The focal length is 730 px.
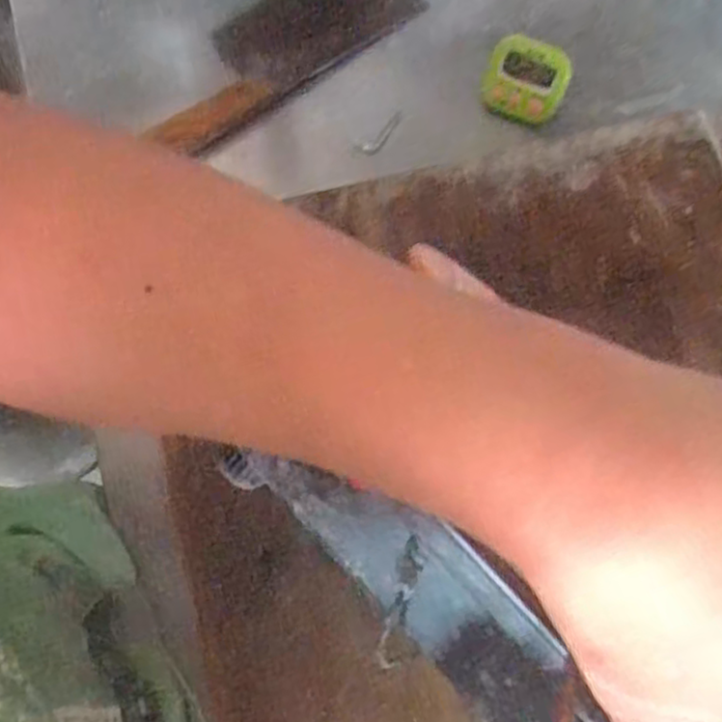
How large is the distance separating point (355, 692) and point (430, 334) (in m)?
0.33

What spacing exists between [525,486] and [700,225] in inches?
18.52

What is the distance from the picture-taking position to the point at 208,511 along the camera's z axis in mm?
457

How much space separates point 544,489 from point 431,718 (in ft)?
1.03

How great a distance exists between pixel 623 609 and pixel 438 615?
0.434 feet

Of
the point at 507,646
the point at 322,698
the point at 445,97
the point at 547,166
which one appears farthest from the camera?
the point at 445,97

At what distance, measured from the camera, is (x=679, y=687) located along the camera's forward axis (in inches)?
6.18

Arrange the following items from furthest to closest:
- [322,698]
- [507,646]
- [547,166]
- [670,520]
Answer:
[547,166] > [322,698] > [507,646] > [670,520]

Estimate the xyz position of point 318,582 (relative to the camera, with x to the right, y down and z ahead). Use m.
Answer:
(-0.026, 0.136, 0.447)

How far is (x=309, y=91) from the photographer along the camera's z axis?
0.60 meters

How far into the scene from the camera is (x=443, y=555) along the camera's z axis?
0.818 feet

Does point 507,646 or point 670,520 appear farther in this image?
point 507,646

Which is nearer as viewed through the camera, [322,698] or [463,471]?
[463,471]

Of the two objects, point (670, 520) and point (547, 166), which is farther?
point (547, 166)

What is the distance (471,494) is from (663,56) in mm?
593

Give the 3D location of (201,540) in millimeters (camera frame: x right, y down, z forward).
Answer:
(-100, 112, 457)

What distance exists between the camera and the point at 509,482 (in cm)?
15.3

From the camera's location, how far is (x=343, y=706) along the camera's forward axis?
425 mm

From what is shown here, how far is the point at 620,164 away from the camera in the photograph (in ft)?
1.83

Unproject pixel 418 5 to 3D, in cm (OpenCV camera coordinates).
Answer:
(5.1, -31.3, 64.2)

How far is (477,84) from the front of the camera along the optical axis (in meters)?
0.60

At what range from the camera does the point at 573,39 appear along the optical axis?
62.8 cm

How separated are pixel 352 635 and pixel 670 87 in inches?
19.73
